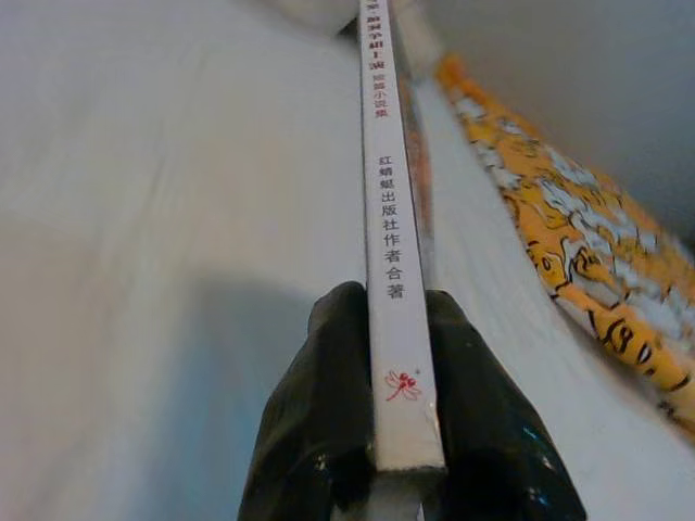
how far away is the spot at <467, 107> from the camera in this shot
~40.4 inches
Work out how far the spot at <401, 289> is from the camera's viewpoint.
~2.9 inches
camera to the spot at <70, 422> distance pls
~9.6 inches
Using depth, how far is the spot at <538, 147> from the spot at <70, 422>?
~43.0 inches
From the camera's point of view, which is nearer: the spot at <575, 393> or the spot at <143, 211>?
the spot at <143, 211>
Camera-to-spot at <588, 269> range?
~27.4 inches
